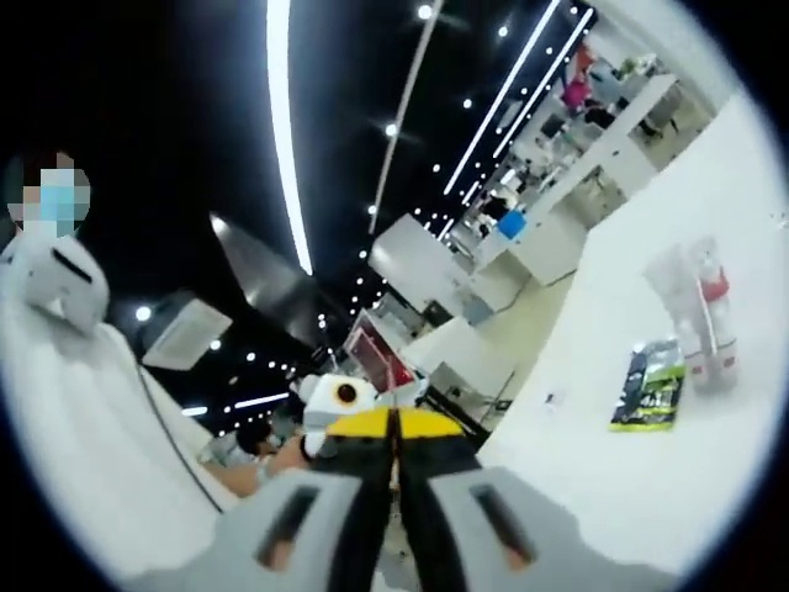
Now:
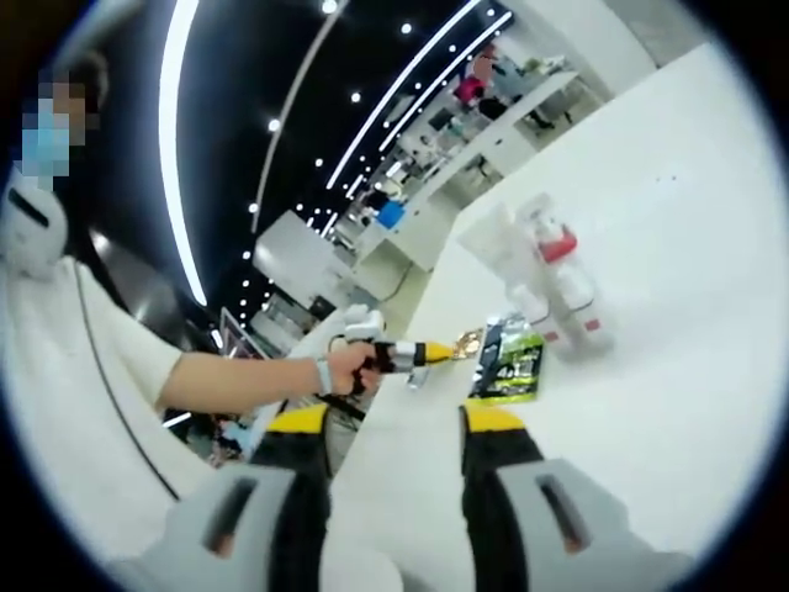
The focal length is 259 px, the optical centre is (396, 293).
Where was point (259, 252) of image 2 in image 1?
[376, 253]
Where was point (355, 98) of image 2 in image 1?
[467, 104]
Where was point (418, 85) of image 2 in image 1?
[524, 90]
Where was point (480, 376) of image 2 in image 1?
[623, 403]
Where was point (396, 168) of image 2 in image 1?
[510, 175]
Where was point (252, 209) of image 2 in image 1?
[371, 210]
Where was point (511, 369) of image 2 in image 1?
[653, 398]
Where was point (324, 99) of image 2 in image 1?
[437, 104]
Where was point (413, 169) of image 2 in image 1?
[529, 178]
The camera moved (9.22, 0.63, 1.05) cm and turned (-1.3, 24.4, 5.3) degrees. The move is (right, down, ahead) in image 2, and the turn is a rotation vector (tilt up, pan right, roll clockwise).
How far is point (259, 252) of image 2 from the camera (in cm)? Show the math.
Match in image 1: (376, 253)
Lens distortion: too large to triangulate
Depth ≈ 426.9 cm
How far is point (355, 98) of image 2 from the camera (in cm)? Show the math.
Match in image 1: (467, 104)
Lens distortion: too large to triangulate
Depth ≈ 332.0 cm
